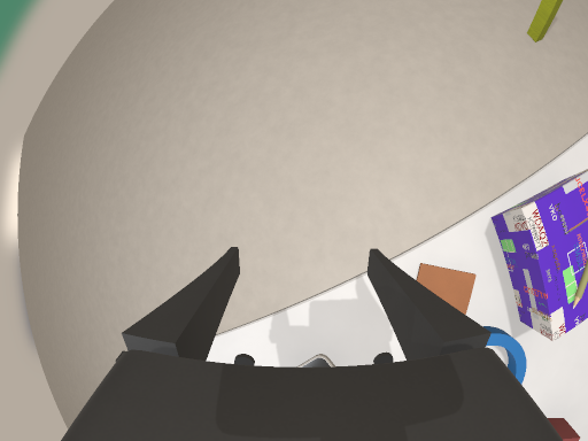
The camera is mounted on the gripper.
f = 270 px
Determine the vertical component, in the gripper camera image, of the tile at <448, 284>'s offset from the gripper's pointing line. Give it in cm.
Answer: down by 5.2
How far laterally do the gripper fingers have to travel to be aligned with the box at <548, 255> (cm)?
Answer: right by 18.6
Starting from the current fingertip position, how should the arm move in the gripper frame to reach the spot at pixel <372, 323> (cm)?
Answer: right by 7.2, down by 10.1 and forward by 7.2
